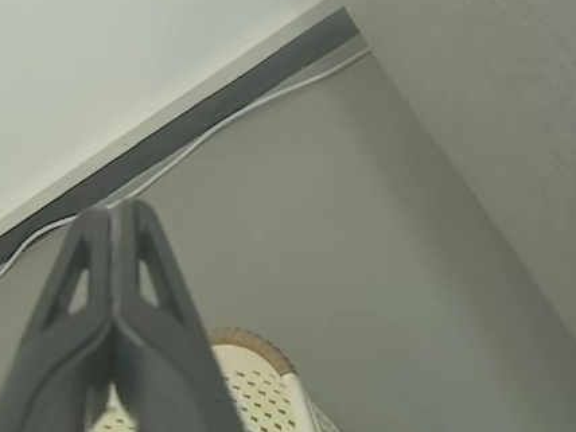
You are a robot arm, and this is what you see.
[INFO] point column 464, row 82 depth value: 29 centimeters
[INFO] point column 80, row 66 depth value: 69 centimeters
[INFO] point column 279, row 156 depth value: 72 centimeters
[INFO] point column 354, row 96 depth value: 72 centimeters
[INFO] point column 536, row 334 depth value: 53 centimeters
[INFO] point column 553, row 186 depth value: 25 centimeters
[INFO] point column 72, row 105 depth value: 73 centimeters
